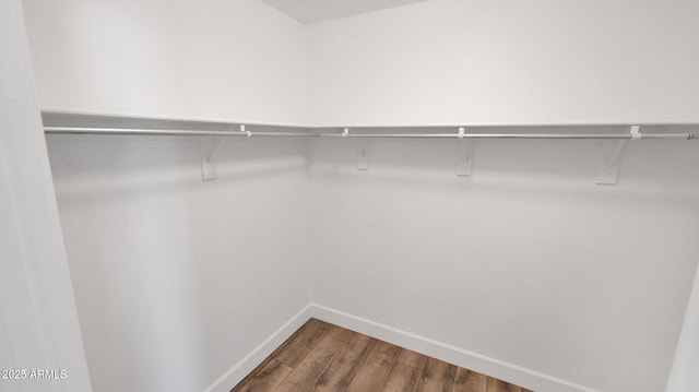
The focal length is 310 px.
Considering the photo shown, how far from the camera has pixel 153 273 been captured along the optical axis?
1.36 meters

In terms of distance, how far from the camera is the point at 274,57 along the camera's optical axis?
1.88 m

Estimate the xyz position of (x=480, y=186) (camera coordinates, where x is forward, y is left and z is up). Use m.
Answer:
(1.77, -0.76, 0.06)

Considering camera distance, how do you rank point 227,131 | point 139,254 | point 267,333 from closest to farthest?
point 139,254 → point 227,131 → point 267,333

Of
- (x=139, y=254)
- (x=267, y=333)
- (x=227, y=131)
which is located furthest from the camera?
(x=267, y=333)

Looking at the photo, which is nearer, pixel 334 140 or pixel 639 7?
pixel 639 7

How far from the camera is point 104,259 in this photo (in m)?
1.19

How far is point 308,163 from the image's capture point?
2283mm

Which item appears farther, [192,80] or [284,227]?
[284,227]

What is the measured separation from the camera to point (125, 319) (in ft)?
4.18

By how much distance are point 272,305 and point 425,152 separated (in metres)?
1.44

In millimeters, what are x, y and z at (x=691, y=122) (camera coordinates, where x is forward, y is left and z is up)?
(1189, -1333, 285)

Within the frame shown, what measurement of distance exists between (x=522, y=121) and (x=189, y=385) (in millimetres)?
2169

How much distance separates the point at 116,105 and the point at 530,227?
2024 mm

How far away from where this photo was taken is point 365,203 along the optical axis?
2131mm

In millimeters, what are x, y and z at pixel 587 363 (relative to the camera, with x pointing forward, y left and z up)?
(1670, -1298, -913)

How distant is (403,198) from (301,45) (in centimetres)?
124

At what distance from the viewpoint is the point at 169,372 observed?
146cm

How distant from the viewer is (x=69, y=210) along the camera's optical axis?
108 centimetres

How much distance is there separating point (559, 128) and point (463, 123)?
47 cm

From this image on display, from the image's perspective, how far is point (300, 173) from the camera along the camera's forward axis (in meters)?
2.23

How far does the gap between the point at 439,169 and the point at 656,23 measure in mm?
1112

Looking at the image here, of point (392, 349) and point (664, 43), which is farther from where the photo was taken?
point (392, 349)
